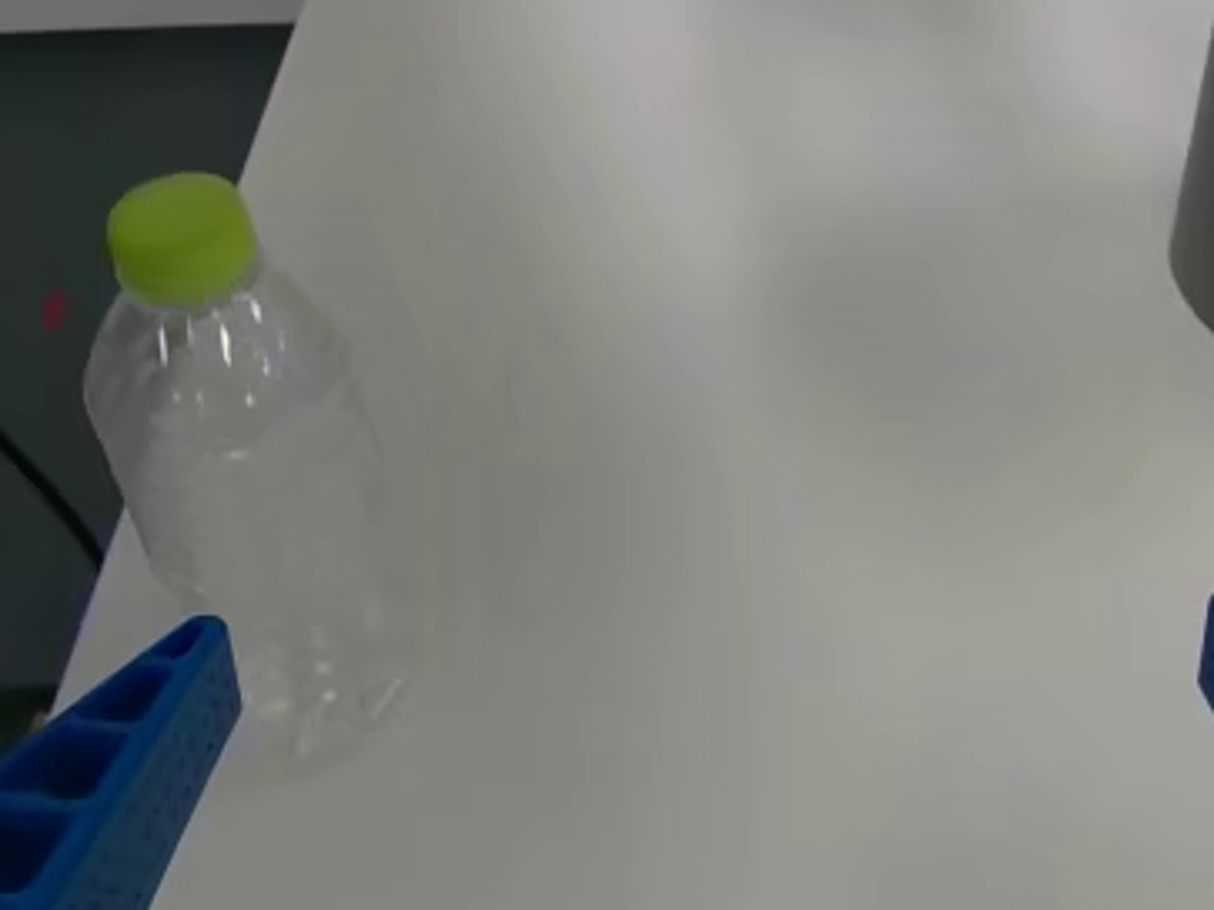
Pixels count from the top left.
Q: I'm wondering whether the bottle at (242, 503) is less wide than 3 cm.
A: no
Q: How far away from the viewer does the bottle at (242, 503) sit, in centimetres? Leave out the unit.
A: 32.2
